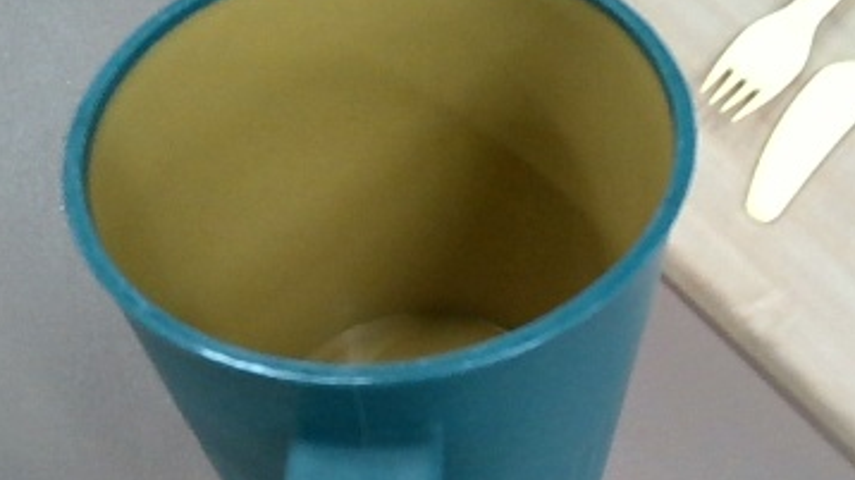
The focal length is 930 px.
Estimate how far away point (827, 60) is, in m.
0.346
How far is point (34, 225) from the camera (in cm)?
32.8
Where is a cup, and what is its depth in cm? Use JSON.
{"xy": [378, 180], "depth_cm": 16.9}
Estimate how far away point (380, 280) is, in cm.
19.2
